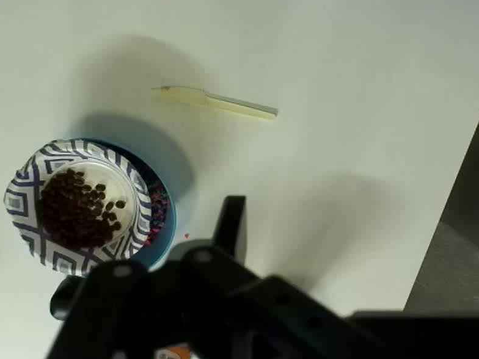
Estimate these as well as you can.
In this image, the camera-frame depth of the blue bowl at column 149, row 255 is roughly 51.8 centimetres.
